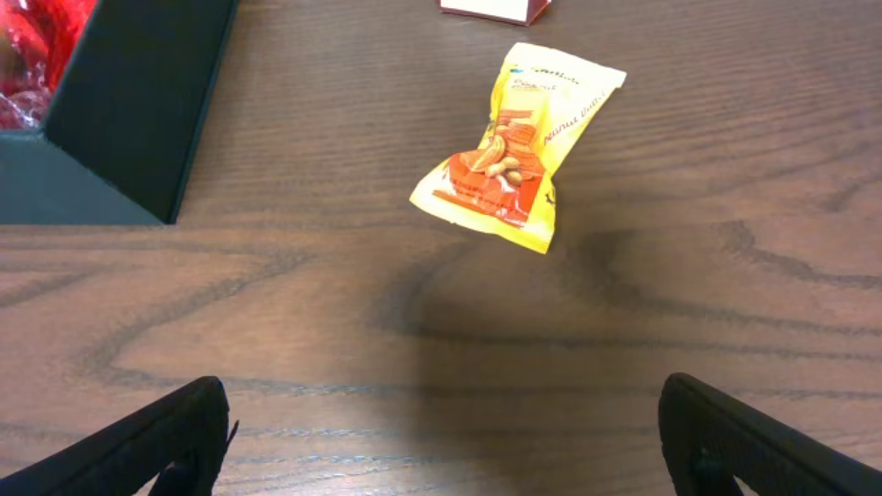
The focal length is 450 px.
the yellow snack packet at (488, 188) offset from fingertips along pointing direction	11.8cm
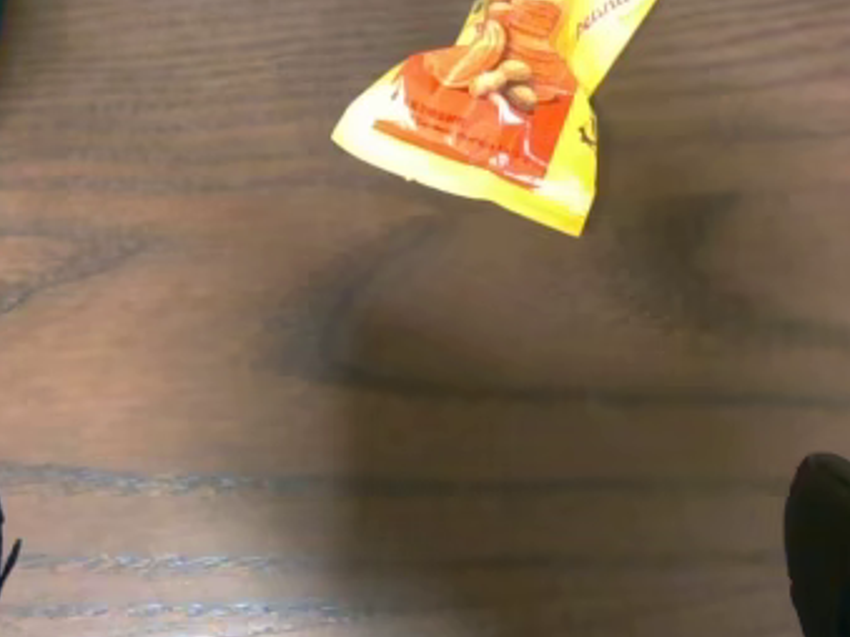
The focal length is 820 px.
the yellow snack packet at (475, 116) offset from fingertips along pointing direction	11.8cm
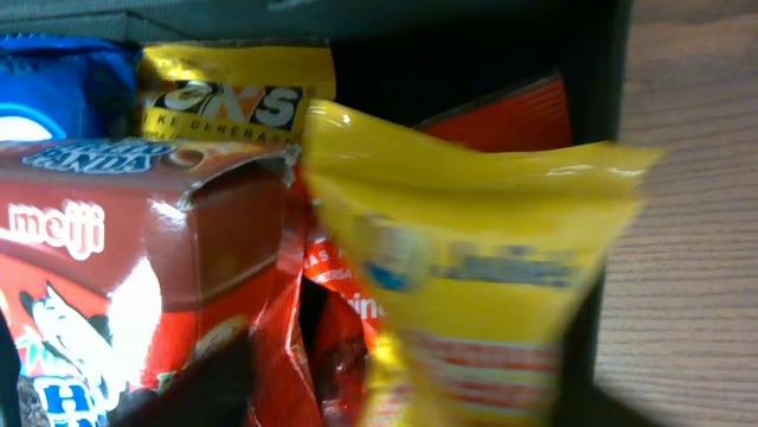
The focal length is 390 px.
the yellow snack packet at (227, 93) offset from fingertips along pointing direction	7.1cm
